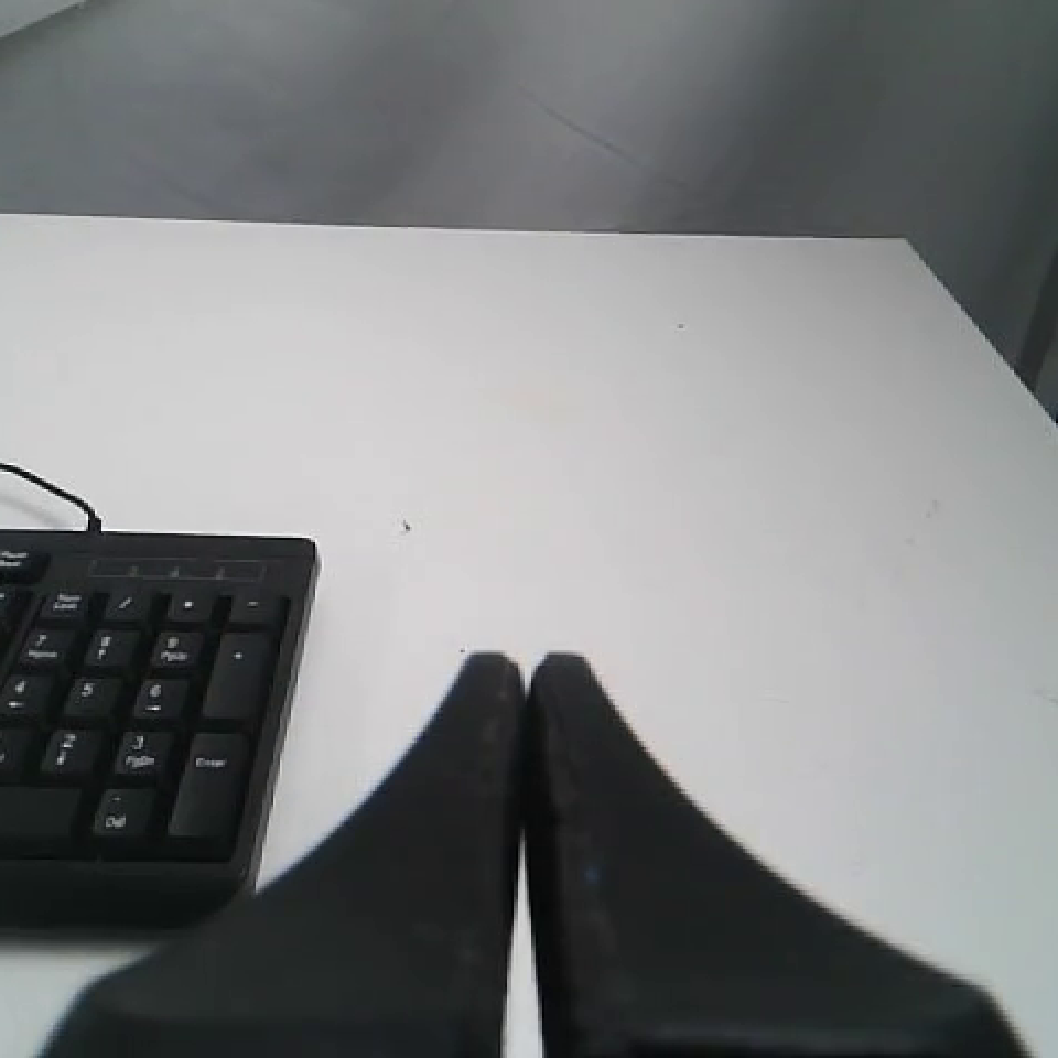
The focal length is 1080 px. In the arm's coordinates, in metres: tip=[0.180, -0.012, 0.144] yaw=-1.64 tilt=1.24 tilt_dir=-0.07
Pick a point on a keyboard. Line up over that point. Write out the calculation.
Keyboard: pixel (27, 706)
Going straight down, the gripper lands: below the picture
Offset right in the picture ≈ -0.131 m
Offset up in the picture ≈ 0.129 m
Picture right, in the arm's axes = (cos(yaw), sin(yaw)) = (cos(-1.64), sin(-1.64)) = (-0.069, -0.998)
Picture up, in the arm's axes = (-sin(yaw), cos(yaw)) = (0.998, -0.069)
Move = offset right × picture right + offset up × picture up = -0.131 × (-0.069, -0.998) + 0.129 × (0.998, -0.069) = (0.138, 0.122) m
Goal = tip + move = (0.180, -0.012) + (0.138, 0.122) = (0.318, 0.110) m
Length of the move = √(0.138² + 0.122²) = 0.184 m
Already lined up (within 0.02 m)? 0.184 ≥ 0.02, so no
